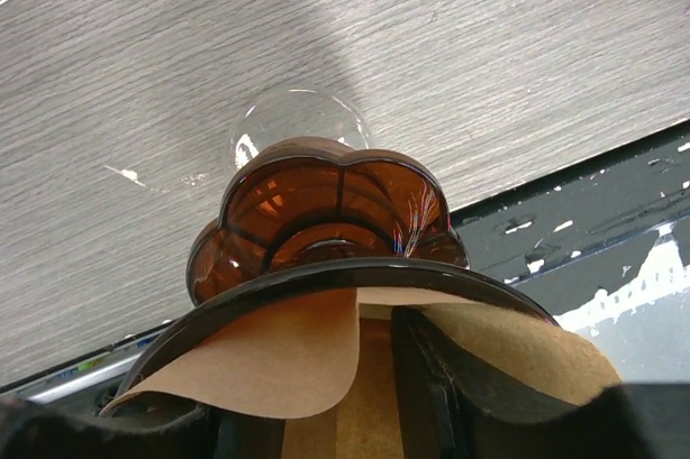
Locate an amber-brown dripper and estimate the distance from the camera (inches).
[327, 209], 5.8 in
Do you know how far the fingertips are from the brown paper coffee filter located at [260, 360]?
about 2.2 in
